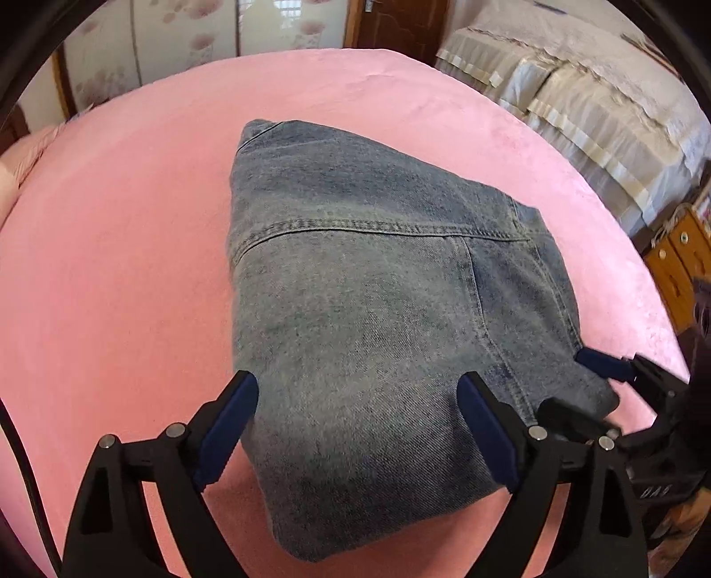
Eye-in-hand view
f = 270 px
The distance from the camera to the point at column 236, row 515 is 130mm.
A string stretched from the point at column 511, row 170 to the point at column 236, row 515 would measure 559mm.
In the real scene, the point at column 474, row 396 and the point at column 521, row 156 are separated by 523mm, point to point.
